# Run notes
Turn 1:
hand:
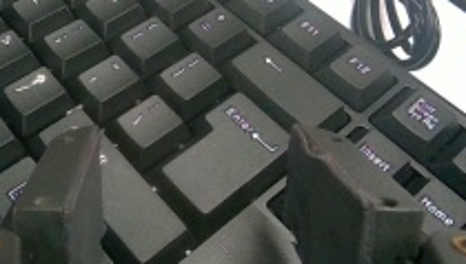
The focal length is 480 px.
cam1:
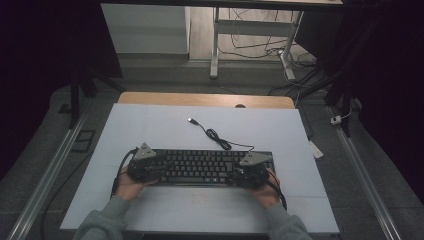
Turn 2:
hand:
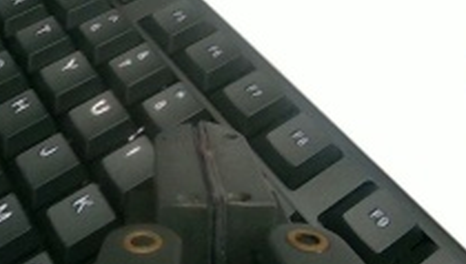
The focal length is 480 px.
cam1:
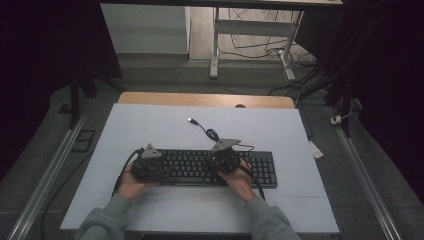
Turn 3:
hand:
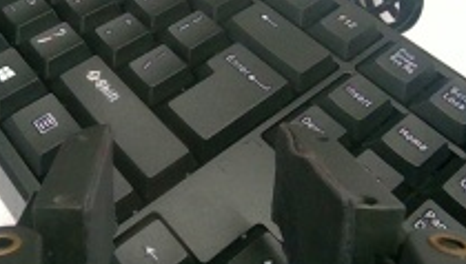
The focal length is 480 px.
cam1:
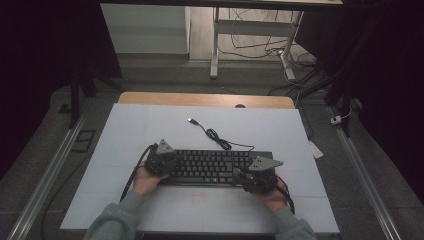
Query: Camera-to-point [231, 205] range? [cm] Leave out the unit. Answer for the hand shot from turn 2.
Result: 7.7
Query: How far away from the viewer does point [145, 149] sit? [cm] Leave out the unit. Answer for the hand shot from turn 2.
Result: 12.8
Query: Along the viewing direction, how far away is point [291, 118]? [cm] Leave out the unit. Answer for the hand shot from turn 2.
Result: 13.8
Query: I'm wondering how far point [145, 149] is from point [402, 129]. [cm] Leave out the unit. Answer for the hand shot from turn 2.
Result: 8.9
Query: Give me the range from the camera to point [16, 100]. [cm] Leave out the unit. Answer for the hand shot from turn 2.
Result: 13.3
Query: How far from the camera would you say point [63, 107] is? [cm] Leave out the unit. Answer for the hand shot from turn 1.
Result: 12.9
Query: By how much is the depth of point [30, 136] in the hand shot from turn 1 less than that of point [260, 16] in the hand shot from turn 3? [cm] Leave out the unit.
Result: 3.8
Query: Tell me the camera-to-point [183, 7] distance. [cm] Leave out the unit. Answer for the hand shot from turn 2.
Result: 15.9
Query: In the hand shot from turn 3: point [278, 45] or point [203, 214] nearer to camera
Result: point [203, 214]
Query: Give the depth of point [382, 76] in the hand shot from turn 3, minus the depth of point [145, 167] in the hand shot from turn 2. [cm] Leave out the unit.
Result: 3.0
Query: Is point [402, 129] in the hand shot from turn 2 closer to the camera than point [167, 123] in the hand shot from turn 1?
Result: No
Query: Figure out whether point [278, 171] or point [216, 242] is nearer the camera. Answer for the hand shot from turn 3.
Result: point [278, 171]
